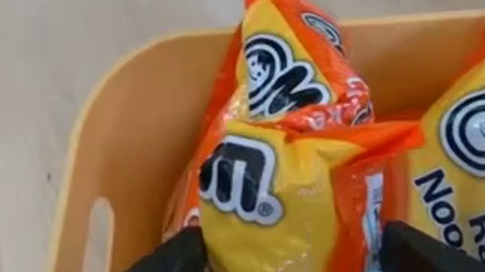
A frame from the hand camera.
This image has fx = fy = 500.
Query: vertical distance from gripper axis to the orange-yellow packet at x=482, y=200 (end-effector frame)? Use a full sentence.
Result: In gripper coordinates, the vertical delta from the gripper's pointing axis to the orange-yellow packet at x=482, y=200 is 0.4 cm up.
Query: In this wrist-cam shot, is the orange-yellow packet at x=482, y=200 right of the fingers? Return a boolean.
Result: true
